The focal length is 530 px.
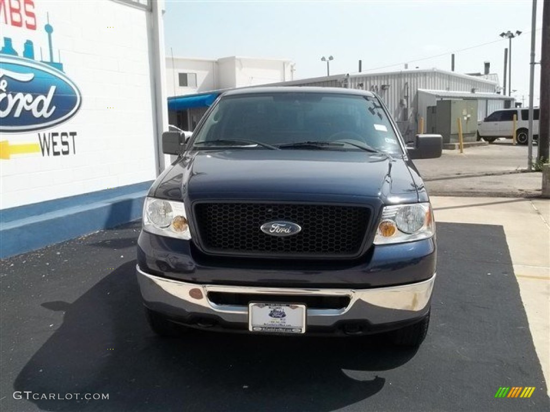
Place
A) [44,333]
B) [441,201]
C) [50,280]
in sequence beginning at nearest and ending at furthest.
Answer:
[44,333] → [50,280] → [441,201]

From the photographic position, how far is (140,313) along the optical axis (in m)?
4.15

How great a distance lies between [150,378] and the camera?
3.15 m

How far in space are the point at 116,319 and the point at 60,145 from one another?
3686mm

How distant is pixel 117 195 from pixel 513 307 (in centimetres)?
572

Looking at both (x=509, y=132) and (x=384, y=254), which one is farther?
(x=509, y=132)

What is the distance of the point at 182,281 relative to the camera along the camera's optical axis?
2.91 meters

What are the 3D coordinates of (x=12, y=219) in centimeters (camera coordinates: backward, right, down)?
(-613, -306, 15)

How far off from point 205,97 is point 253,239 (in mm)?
25437

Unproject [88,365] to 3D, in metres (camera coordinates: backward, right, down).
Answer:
(-3.33, -1.18, 1.01)

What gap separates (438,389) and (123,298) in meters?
2.68

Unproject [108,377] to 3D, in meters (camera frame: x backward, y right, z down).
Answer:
(-3.16, -1.00, 1.03)

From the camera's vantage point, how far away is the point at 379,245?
2904mm

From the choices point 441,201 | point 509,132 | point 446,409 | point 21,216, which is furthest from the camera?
point 509,132

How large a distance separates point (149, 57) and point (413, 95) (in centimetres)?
2153

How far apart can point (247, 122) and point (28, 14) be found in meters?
3.79

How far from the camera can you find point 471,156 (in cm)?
1995

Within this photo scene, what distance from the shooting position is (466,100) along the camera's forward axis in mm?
28547

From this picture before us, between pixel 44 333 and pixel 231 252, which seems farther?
pixel 44 333

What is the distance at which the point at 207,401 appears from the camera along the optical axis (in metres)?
2.91

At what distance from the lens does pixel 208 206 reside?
3.02 metres

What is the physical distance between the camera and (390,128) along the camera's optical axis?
4359mm
